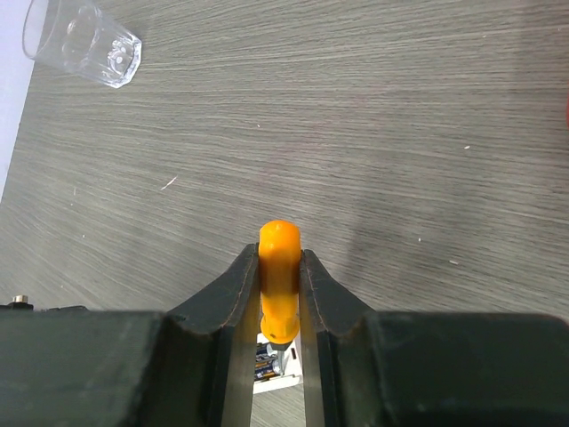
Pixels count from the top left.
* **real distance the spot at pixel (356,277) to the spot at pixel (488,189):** 9 cm
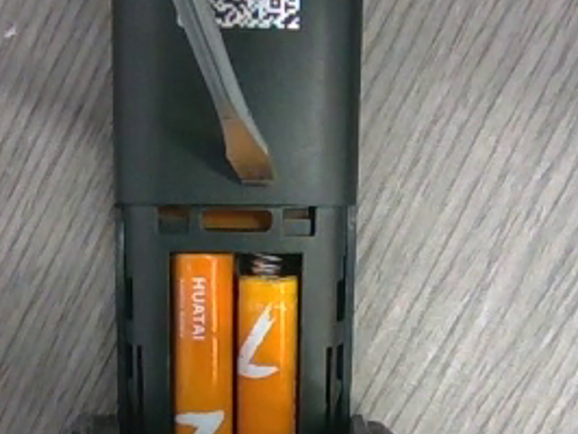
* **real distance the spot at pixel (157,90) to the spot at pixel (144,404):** 5 cm
